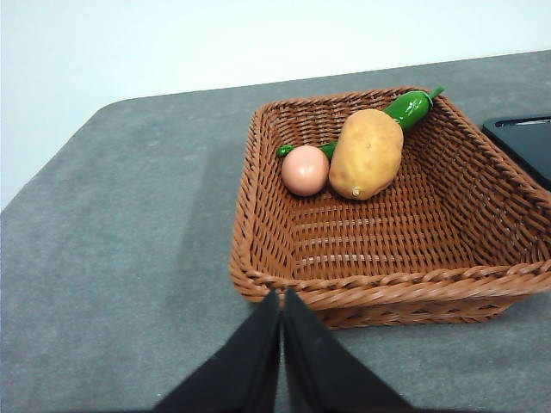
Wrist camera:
Quick one: depth of the tan potato at 366,155, in inches? Leave out the unit.
12.2
Which is at less depth: the small pinkish egg-shaped fruit at 306,170 or the point at 514,342?
point at 514,342
Tell me the distance from the camera to the green pepper at 406,107. I need it in inches. Leave out the unit.
15.2
camera to the point at 467,36 distance pls
I need it in inches. Leave out the unit.
26.6
Say the depth of the point at 431,132. I need it in inches. Leave out the unit.
15.0
How far off is the point at 452,252 from whoever took this picture, in inches? Leave out the unit.
11.3
Quick one: depth of the point at 149,141, in inches? Leave out the unit.
21.1
distance from camera to the point at 255,374, in inches? Leave out the unit.
3.1
